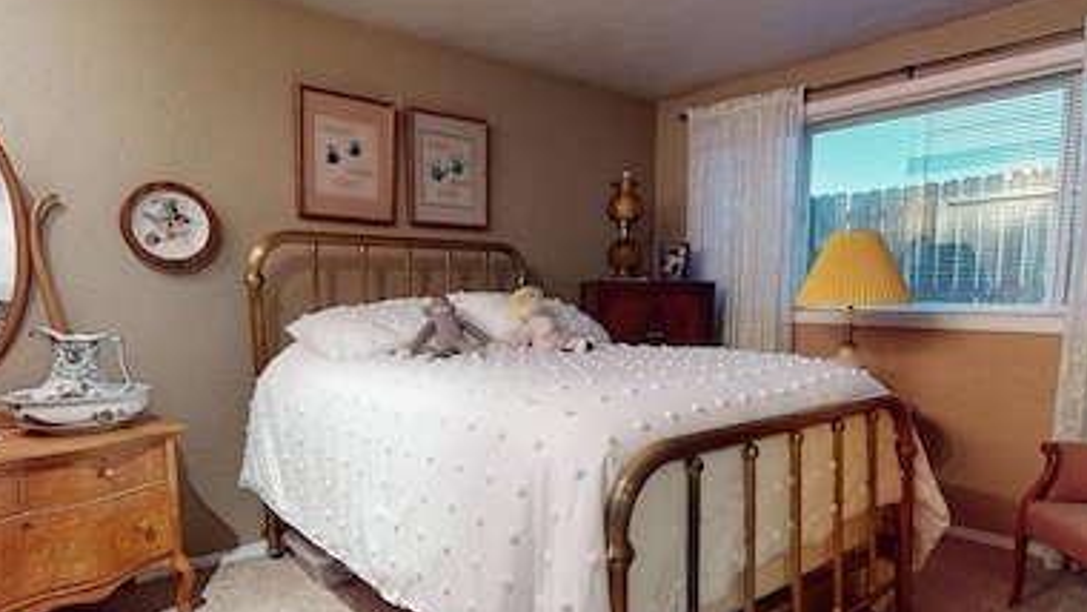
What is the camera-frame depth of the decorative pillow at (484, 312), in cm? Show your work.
Edge pixels: (447, 294), (519, 326)
True span across the view ≈ 34.7 cm
Span in the image = √((519 - 447)² + (326 - 294)²) = 79 px
Focal length ≈ 660 px
Depth = focal length · true span / span in the image = 660 · 34.7 / 79 = 289.9 cm
